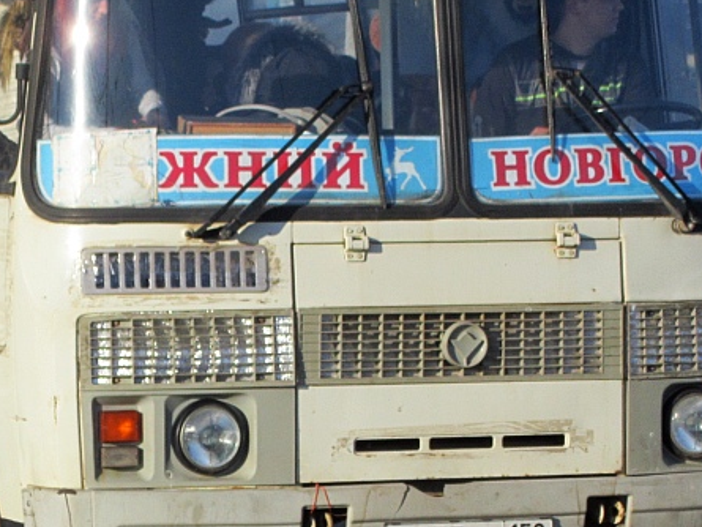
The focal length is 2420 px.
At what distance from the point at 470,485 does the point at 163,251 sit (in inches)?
42.9

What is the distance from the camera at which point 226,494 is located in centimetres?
659

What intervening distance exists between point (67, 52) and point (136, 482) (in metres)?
1.21

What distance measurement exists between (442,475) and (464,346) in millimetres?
366

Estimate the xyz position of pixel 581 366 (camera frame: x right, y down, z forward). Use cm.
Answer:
(65, 29, 690)

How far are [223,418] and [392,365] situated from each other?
0.50 metres

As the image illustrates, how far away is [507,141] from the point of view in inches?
273

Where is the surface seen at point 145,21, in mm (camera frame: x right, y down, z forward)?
(-573, -677, 6735)

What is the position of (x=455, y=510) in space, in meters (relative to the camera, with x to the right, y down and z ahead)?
(0.29, 0.69, 6.78)

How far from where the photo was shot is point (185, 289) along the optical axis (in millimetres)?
6598

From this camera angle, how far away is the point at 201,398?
260 inches

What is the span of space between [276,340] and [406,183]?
0.58 meters

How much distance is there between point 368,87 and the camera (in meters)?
6.82

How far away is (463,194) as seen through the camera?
6.86 meters

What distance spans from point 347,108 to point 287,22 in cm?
29

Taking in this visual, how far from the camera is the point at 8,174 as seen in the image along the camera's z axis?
22.5 feet

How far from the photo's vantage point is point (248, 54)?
22.3 ft

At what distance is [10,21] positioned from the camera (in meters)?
6.98
